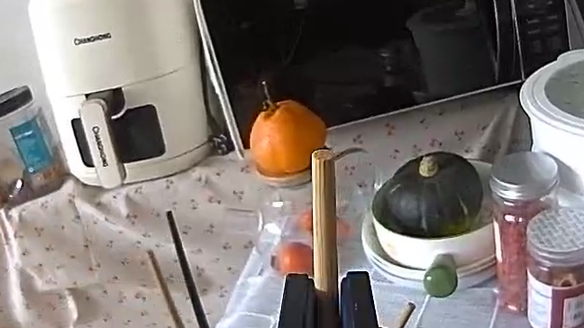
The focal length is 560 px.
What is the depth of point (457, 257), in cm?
49.2
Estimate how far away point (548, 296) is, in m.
0.398
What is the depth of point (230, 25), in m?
0.612
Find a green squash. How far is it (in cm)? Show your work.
Pixel: (433, 195)
Opposite edges: (428, 154), (428, 238)
Size in pixels = 238 - 154 = 84 px
Real size ≈ 8.2 cm
Distance from the camera = focal length * real size / size in pixels = 560 * 8.2 / 84 = 54.7 cm
